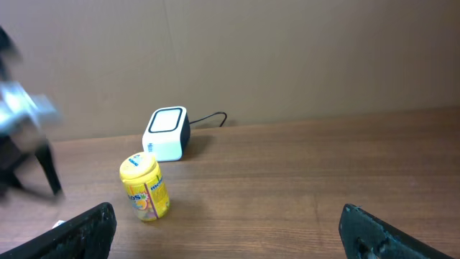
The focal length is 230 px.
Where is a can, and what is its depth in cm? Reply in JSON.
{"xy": [141, 176], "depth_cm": 32.6}
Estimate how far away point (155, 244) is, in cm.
31.9
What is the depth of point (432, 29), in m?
0.492
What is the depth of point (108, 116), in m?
0.701
